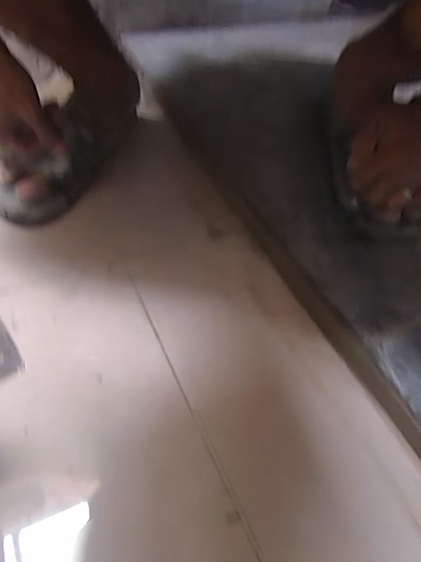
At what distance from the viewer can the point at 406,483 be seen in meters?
0.310

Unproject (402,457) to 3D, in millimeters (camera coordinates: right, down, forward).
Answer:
(161, 150, 323)

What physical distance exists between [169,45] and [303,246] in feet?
1.692

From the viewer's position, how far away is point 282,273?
1.411 ft

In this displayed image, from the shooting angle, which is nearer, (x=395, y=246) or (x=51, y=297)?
(x=51, y=297)

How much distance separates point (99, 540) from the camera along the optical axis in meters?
0.259

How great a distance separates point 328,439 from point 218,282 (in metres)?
0.185

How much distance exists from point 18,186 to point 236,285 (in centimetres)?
28.1

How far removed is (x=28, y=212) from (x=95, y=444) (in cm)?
28.4

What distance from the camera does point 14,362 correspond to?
33.7 centimetres

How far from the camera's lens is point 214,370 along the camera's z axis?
35.4 centimetres

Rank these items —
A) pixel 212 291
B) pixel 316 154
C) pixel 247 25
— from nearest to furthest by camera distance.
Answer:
1. pixel 212 291
2. pixel 316 154
3. pixel 247 25

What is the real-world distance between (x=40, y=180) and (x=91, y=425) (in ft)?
0.986

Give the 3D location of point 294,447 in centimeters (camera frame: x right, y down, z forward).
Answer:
(6.9, 13.9, 31.3)

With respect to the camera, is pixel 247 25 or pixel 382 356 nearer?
pixel 382 356

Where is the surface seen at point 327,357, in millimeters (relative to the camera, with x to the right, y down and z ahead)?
(113, 76, 376)

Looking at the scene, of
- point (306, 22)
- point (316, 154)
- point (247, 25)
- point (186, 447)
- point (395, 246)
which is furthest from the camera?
point (306, 22)

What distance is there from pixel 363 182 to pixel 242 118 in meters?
0.239

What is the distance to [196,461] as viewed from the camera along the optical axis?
30.0 cm

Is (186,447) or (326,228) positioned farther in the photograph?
(326,228)

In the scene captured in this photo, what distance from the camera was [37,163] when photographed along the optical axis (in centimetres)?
45.7

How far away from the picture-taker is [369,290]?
41.0 cm

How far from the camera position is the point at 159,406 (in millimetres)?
330
